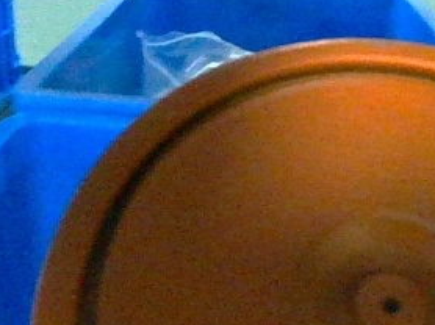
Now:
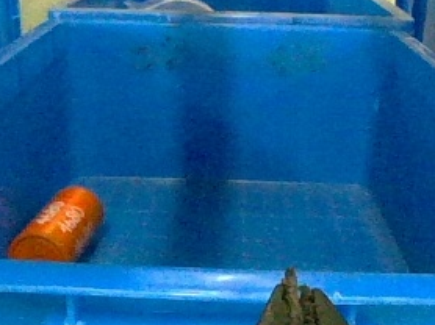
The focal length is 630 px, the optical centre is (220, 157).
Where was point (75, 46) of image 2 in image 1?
[47, 151]
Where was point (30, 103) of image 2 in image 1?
out of view
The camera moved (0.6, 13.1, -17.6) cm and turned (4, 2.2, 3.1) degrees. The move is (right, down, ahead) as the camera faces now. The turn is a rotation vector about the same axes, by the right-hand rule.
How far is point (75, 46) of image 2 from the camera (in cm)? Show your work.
Match in image 1: (47, 151)
Lens distortion: small
Without the rotation = (47, 151) rotated by (-4, -2.2, -3.1) degrees = (21, 205)
Shift in y = 205 - 46 = 159 px
Pixels from centre = 205 - 157 = 48 px
Depth = (focal length · move down - pixels from centre · move ahead) / shift = (630 · 13.1 - 48 · (-17.6)) / 159 = (8253 - (-844.8)) / 159 = 9097.8 / 159 = 57.2 cm
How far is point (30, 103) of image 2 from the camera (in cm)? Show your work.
Match in image 1: out of view, so can't triangulate
Depth ≈ 47.5 cm
